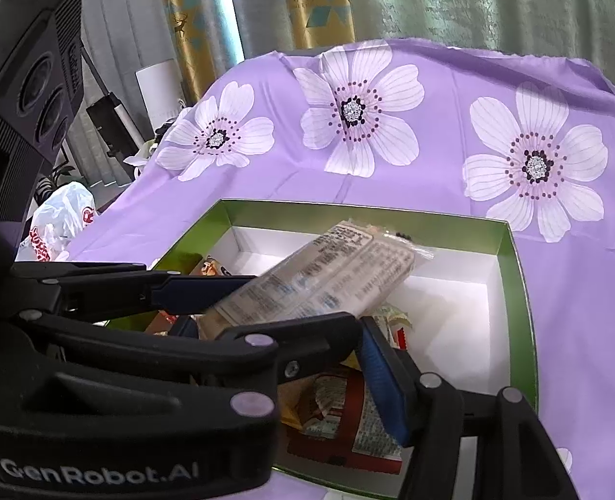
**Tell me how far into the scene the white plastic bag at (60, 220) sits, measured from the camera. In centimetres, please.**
roughly 59.7cm

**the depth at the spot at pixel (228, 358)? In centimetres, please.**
roughly 6.0cm

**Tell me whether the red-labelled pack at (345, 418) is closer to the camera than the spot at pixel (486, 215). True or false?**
true

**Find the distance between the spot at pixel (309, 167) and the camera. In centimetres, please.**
roughly 49.4cm

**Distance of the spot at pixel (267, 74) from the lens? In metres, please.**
roughly 0.489m

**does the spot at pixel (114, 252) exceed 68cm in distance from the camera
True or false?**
false

